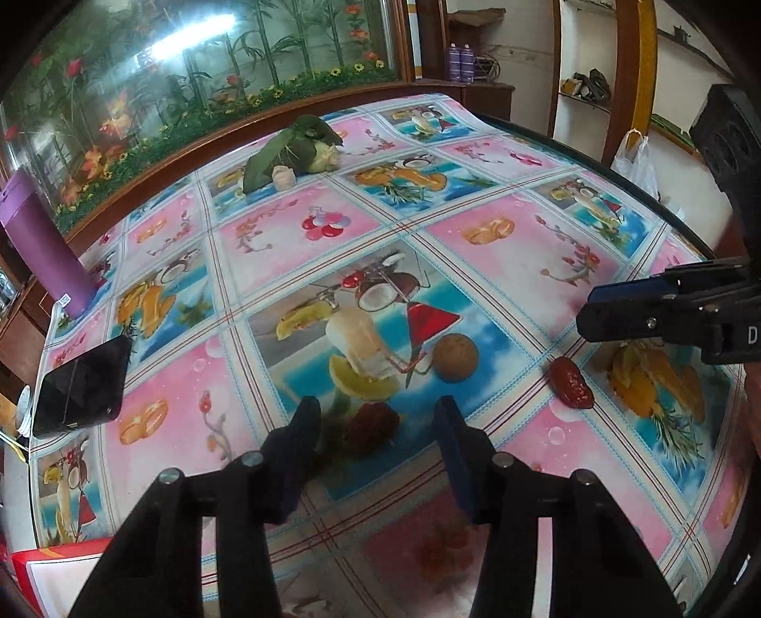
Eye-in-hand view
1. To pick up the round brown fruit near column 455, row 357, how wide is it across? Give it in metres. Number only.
0.023
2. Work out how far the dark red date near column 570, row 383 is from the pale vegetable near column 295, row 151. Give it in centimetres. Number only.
33.7
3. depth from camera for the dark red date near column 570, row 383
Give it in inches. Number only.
4.6
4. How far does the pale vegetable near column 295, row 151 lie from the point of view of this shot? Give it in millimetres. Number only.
282
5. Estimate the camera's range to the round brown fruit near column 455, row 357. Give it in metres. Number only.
0.129
